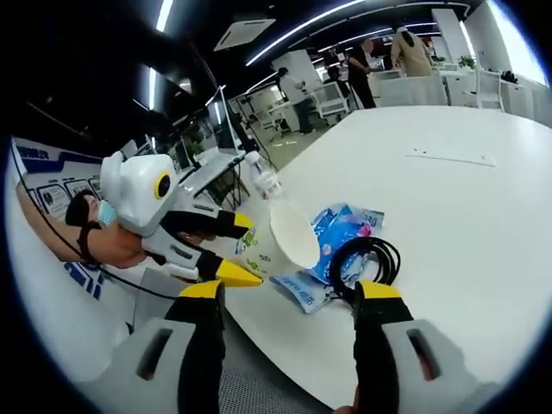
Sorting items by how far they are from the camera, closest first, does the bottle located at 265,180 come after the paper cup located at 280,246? yes
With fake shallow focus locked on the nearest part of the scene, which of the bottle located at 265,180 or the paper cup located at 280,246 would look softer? the bottle
